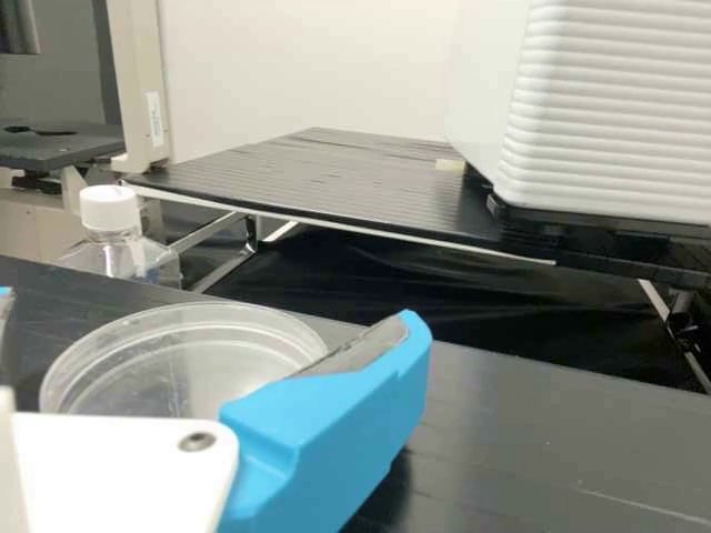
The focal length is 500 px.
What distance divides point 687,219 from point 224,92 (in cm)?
109.8

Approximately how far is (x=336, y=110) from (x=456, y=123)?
0.606m

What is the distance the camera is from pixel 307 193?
47.8cm

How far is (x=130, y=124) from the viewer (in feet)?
1.542

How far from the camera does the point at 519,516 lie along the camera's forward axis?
155 millimetres

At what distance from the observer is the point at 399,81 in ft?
3.550

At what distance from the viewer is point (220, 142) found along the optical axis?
1.256 metres

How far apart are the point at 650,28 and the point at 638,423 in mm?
214

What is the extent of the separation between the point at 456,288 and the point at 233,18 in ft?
2.730

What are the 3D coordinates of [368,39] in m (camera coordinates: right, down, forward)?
(0.028, -0.481, 1.068)

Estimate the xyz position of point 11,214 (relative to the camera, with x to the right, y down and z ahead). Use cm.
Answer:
(-34.2, -5.1, 50.1)

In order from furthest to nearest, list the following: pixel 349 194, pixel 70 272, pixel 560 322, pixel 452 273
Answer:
pixel 452 273 → pixel 560 322 → pixel 349 194 → pixel 70 272

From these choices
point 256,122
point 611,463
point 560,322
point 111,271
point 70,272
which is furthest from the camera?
point 256,122

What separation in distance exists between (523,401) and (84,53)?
1302mm

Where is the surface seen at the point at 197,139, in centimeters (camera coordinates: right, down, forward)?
(-40.0, -32.0, 127.2)

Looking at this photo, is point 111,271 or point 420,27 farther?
point 420,27

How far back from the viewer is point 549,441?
18.6 cm

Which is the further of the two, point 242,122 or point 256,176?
point 242,122

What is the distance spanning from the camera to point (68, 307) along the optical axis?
25.0cm

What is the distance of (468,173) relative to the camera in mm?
642

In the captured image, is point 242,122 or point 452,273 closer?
point 452,273

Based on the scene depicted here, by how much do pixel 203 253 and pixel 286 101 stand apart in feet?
1.870

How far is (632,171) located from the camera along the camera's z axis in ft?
1.005
